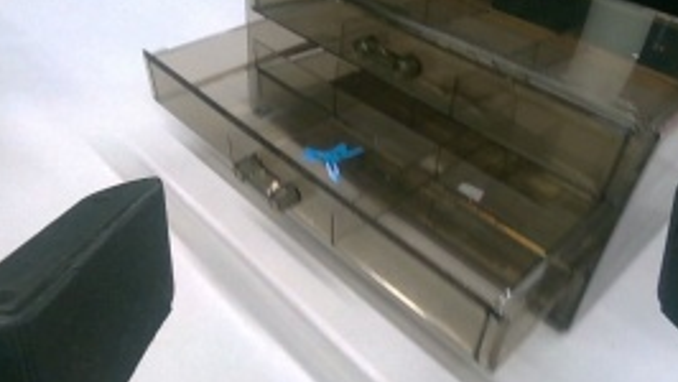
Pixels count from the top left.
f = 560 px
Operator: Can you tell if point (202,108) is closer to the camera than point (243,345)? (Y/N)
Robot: N
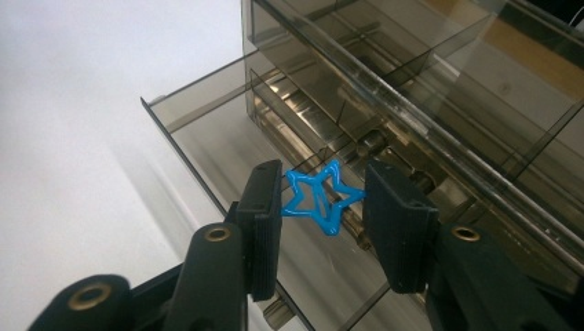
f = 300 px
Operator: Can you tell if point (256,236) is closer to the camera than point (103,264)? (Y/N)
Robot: Y
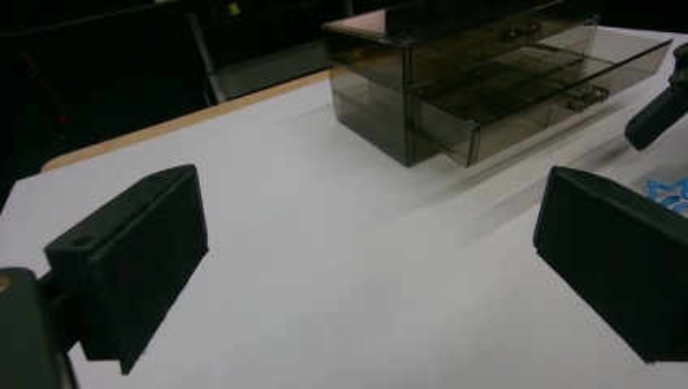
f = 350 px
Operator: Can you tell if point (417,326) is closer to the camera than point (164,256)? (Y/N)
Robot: N
